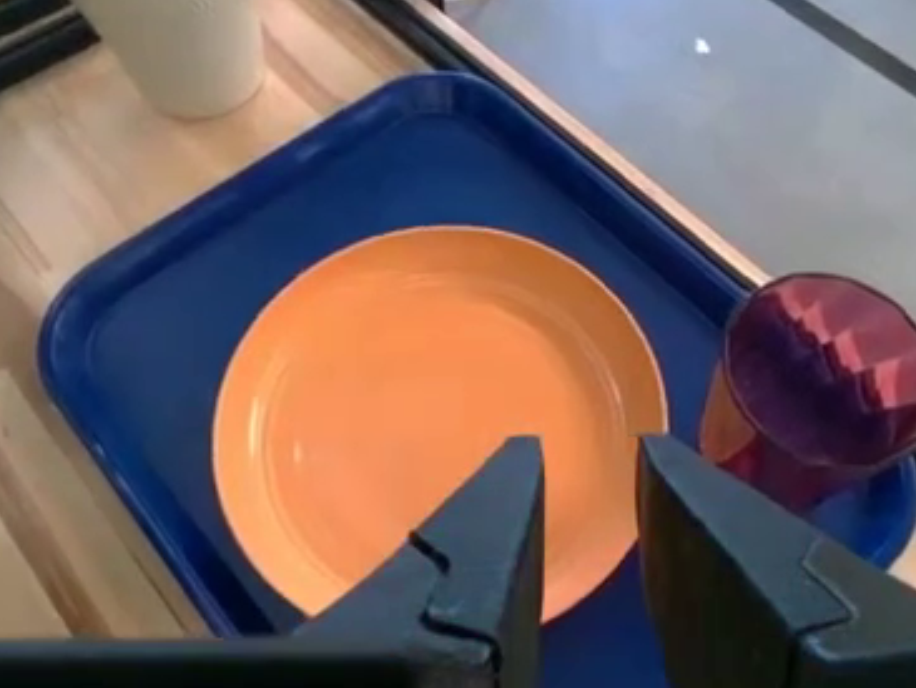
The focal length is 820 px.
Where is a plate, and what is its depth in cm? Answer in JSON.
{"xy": [445, 342], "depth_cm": 50.4}
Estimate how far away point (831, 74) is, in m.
1.928
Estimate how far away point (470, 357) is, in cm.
50.0
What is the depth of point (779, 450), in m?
0.322
